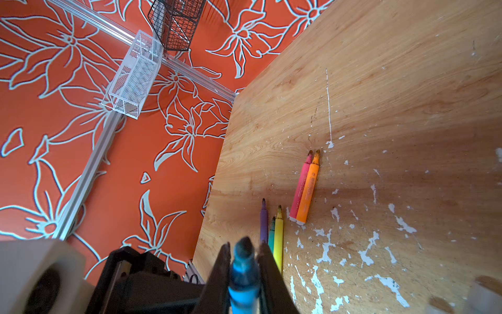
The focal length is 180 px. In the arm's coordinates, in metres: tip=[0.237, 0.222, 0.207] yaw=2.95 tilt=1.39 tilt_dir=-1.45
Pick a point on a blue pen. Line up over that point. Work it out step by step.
Blue pen: at (243, 285)
Going straight down, the gripper lands at: (414, 281)
Gap right in the image ≈ 0.022 m (measured in the arm's xy plane; from this camera angle, the point appears left of the landing spot)
Gap up in the image ≈ -0.017 m
Image right, in the arm's axes = (cos(yaw), sin(yaw)) = (cos(2.95), sin(2.95)) = (-0.982, 0.190)
Image up, in the arm's axes = (-sin(yaw), cos(yaw)) = (-0.190, -0.982)
Move = gap right × image right + gap up × image up = 0.022 × (-0.982, 0.190) + (-0.017) × (-0.190, -0.982) = (-0.018, 0.021) m
Target = tip + move = (0.237, 0.222) + (-0.018, 0.021) = (0.219, 0.243) m
Distance to move = √((-0.018)² + 0.021²) = 0.028 m
Lined up already (within 0.02 m)? 0.028 ≥ 0.02, so no
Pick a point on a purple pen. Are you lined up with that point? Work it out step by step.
Purple pen: at (263, 220)
Going straight down, the gripper lands at: (414, 281)
Gap right in the image ≈ -0.204 m
Gap up in the image ≈ 0.127 m
Image right, in the arm's axes = (cos(yaw), sin(yaw)) = (cos(2.95), sin(2.95)) = (-0.982, 0.190)
Image up, in the arm's axes = (-sin(yaw), cos(yaw)) = (-0.190, -0.982)
Move = gap right × image right + gap up × image up = -0.204 × (-0.982, 0.190) + 0.127 × (-0.190, -0.982) = (0.176, -0.163) m
Target = tip + move = (0.237, 0.222) + (0.176, -0.163) = (0.413, 0.059) m
Distance to move = √(0.176² + (-0.163)²) = 0.240 m
Lined up (within 0.02 m)? 0.240 ≥ 0.02, so no
